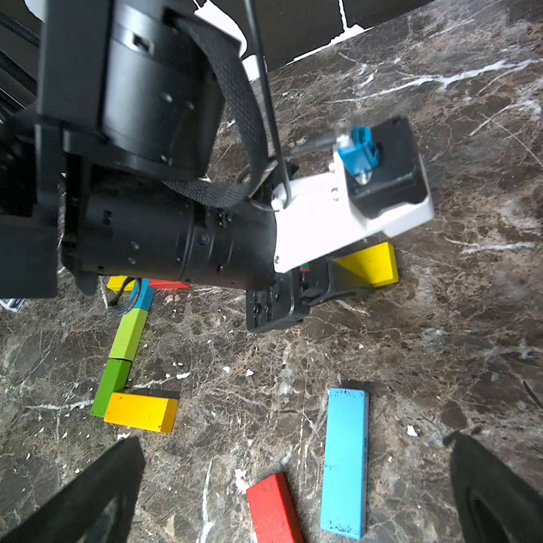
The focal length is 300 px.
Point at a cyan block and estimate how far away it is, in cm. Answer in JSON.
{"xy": [345, 463], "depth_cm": 21.6}
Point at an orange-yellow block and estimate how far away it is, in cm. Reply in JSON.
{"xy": [140, 412], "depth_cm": 31.8}
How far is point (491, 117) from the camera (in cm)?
28.7
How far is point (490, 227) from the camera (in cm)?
24.8
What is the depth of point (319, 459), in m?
0.238
